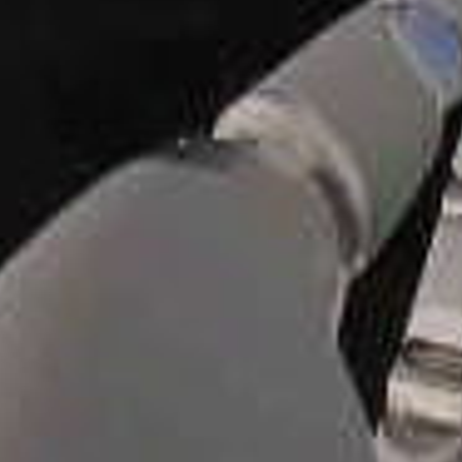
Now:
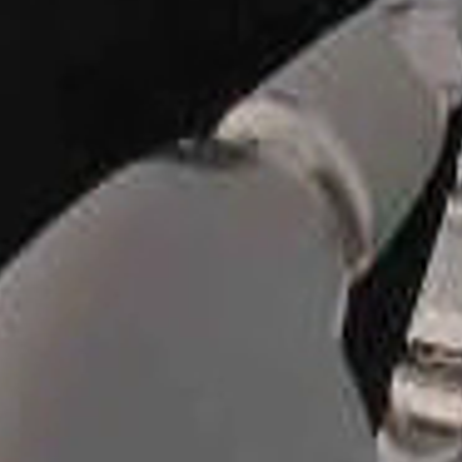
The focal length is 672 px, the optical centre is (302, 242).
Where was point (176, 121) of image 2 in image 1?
[172, 121]
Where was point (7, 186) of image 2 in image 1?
[1, 189]
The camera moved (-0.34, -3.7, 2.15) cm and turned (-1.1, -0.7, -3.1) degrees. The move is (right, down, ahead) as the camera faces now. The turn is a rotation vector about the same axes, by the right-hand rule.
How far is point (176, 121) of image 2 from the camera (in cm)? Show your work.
Match in image 1: (172, 121)
Lens distortion: too large to triangulate
Estimated depth ~ 75.2 cm
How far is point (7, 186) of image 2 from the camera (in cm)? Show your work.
Match in image 1: (1, 189)
Lens distortion: too large to triangulate
Estimated depth ~ 84.9 cm
